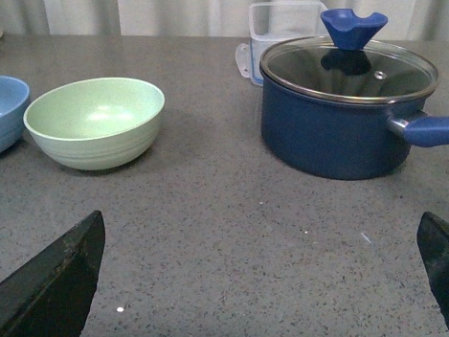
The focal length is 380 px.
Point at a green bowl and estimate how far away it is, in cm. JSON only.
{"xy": [95, 123], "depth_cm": 42.1}
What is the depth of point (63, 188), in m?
0.349
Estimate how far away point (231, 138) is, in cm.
42.3
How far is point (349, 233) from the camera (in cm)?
29.9
